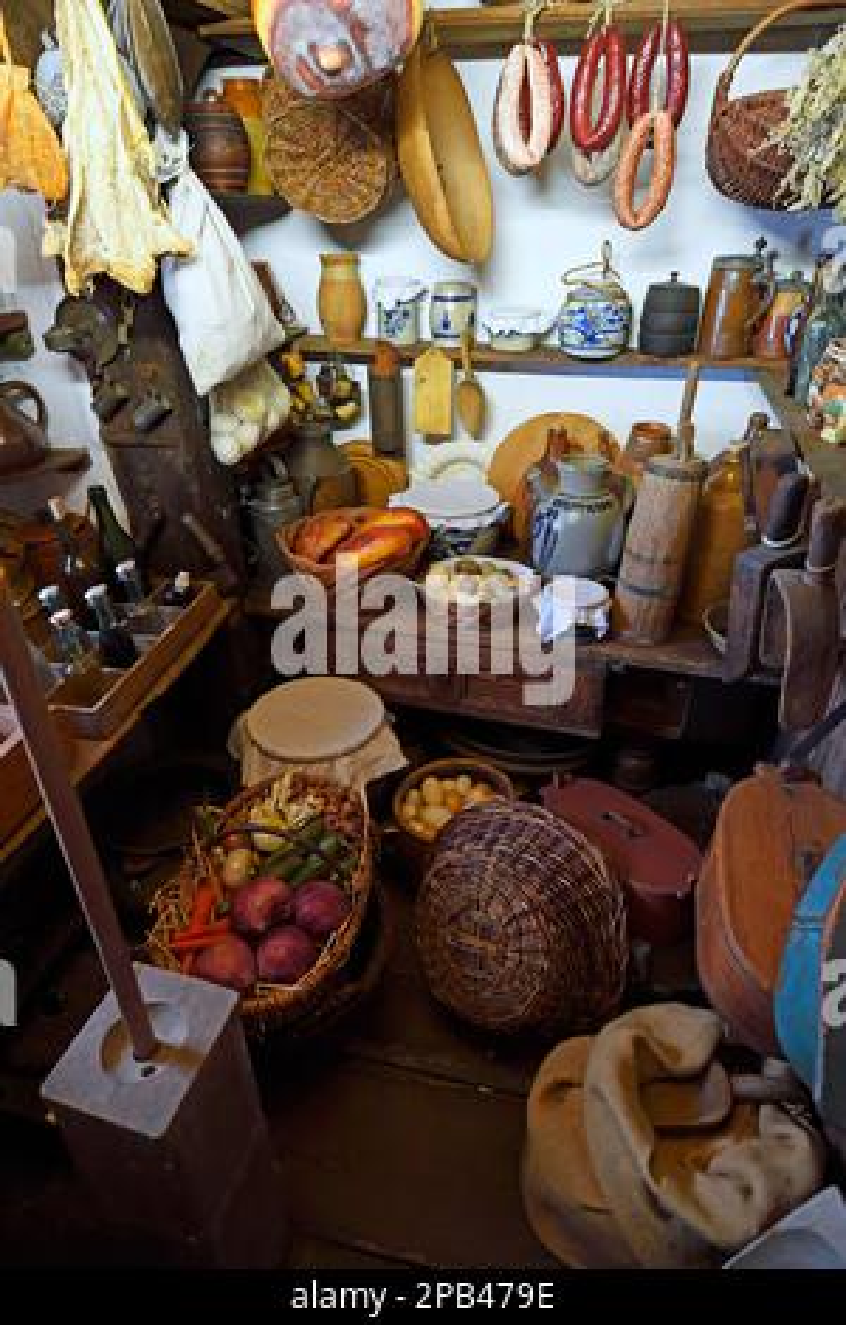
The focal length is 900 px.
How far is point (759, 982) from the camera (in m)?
1.232
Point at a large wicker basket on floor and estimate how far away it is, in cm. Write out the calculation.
Location: (331, 959)
Endpoints: (238, 796), (297, 1024)
Span in pixels = √((297 − 238)² + (1024 − 796)²) = 236 px
Real span ≈ 43.0 cm
Depth = focal length × real span / span in pixels = 900 × 43.0 / 236 = 164.0 cm
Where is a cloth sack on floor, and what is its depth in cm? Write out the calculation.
Location: (647, 1162)
Endpoints: (528, 1114), (807, 1196)
Span in pixels = √((807 − 528)² + (1196 − 1114)²) = 291 px
Real span ≈ 44.7 cm
Depth = focal length × real span / span in pixels = 900 × 44.7 / 291 = 138.2 cm
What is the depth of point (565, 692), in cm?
207.8
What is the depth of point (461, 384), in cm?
231.5
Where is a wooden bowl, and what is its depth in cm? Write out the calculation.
Location: (444, 156)
Endpoints: (418, 43), (469, 260)
Span in pixels = √((469 − 418)² + (260 − 43)²) = 223 px
Real span ≈ 49.8 cm
Depth = focal length × real span / span in pixels = 900 × 49.8 / 223 = 201.0 cm
